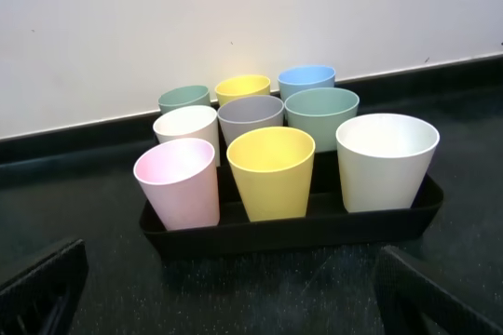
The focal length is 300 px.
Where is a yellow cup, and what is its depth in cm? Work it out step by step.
Position in the image: (271, 152)
Endpoints: (268, 128), (277, 217)
Size in the image = sqrt((277 - 268)**2 + (217 - 128)**2) = 89 px
Real size ~ 8.9 cm
Distance = focal length * real size / size in the image = 300 * 8.9 / 89 = 30.0 cm
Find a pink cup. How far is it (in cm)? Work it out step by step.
Position in the image: (174, 167)
Endpoints: (172, 141), (181, 228)
Size in the image = sqrt((181 - 172)**2 + (228 - 141)**2) = 87 px
Real size ~ 8.9 cm
Distance = focal length * real size / size in the image = 300 * 8.9 / 87 = 30.7 cm
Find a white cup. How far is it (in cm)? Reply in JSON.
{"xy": [387, 142], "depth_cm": 28.7}
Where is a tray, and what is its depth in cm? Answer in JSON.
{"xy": [331, 227], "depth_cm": 26.6}
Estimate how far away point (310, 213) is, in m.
0.310
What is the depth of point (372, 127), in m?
0.288
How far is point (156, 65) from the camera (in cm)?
49.7
